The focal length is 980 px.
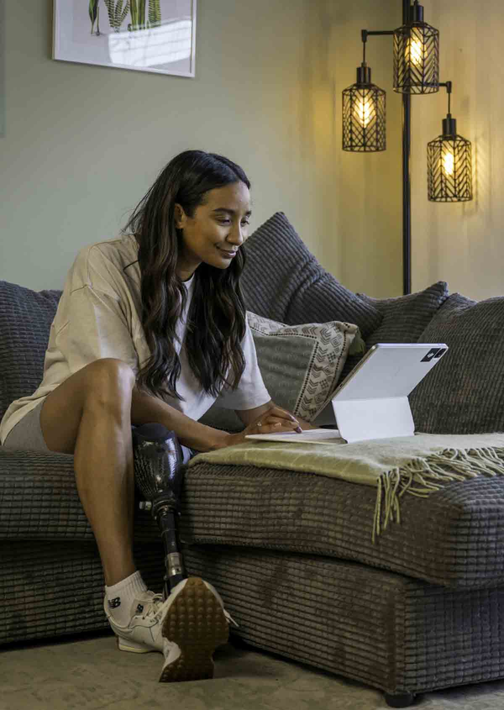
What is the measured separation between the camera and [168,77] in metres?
3.51

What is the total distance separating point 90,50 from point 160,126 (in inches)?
14.1

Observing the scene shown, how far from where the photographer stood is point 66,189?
3324 mm

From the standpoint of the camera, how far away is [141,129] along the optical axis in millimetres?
3461

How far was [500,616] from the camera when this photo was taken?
5.18 ft

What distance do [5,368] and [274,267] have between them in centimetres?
83

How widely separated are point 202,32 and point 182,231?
5.52ft

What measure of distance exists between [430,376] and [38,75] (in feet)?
5.89

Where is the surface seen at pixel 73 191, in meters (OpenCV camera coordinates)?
(-0.61, -0.56, 3.34)

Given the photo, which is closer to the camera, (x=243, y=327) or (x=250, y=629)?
(x=250, y=629)

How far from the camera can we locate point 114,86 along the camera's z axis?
3.40 metres

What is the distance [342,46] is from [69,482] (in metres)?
2.61

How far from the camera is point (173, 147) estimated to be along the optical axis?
3533 millimetres

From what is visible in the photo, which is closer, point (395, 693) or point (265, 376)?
point (395, 693)

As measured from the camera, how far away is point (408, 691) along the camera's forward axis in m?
1.49

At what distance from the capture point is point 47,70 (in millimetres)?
3270

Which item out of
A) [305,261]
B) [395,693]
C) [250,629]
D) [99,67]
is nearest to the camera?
[395,693]

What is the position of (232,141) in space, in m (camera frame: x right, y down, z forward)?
(-0.07, -0.80, 3.65)

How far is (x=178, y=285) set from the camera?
83.7 inches

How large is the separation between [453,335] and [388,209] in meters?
1.82

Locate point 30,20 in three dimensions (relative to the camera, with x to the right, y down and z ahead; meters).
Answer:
(-0.73, -1.10, 3.22)

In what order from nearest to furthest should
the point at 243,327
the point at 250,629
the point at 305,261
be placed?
the point at 250,629 → the point at 243,327 → the point at 305,261

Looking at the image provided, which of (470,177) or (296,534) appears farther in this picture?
(470,177)
